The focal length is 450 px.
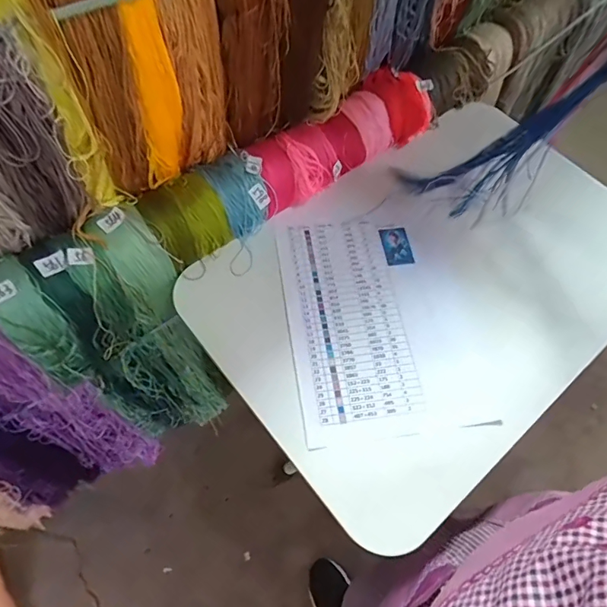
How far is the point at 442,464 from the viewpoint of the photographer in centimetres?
44.4

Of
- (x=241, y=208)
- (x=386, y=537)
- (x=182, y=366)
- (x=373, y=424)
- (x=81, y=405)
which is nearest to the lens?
(x=386, y=537)

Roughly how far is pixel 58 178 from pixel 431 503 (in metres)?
0.47

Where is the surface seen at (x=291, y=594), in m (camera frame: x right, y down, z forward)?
(-0.029, 0.715, 1.094)

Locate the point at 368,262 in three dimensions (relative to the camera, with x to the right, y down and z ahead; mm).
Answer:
(81, -51, 554)

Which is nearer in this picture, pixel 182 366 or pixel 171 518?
pixel 182 366

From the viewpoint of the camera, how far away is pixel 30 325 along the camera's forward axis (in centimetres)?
43.6

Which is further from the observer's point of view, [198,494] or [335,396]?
[198,494]

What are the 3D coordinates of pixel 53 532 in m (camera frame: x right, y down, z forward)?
(-0.622, 0.569, 1.108)

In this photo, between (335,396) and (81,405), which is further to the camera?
(81,405)

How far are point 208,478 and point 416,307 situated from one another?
90.8 centimetres

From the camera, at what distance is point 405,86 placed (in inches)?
23.97

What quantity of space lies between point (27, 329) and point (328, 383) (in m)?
0.31

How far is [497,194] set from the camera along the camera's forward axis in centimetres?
56.1

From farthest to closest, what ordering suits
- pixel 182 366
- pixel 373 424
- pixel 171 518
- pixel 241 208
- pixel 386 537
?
pixel 171 518 → pixel 182 366 → pixel 241 208 → pixel 373 424 → pixel 386 537

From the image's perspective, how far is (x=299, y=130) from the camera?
567mm

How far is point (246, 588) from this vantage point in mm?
1110

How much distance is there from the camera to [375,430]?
1.516ft

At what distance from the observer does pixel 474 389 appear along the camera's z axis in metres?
0.49

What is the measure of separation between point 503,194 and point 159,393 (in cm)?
54.8

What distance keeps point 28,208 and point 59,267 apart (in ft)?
0.20

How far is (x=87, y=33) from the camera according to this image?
0.36 m

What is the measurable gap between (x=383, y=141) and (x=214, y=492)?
39.66 inches
